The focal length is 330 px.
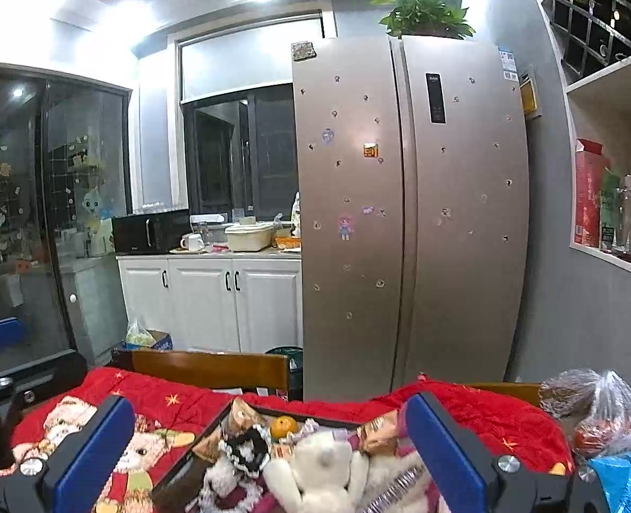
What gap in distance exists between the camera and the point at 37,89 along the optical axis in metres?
1.228

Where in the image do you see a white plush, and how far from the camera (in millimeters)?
(322, 481), 247 millimeters

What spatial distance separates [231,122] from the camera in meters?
2.137

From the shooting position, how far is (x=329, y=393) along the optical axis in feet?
4.482

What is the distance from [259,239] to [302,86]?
0.955 meters

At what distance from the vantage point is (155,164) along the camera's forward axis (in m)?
2.163

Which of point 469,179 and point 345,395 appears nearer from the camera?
point 469,179

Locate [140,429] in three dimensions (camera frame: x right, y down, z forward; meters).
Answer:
(-0.274, 0.271, 0.410)

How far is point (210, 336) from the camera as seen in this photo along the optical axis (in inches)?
75.25

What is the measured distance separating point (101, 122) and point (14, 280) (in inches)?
50.44

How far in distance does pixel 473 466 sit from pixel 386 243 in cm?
115.8

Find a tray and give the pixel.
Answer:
[184,468]

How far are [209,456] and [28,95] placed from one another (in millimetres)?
2116

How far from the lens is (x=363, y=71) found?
1.089 meters

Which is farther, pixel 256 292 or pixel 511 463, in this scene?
pixel 256 292

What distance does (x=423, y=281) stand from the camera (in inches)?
46.86

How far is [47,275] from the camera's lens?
1.463 meters

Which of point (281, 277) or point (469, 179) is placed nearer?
point (469, 179)

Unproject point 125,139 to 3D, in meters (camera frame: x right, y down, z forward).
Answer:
(-1.409, -0.956, 2.096)
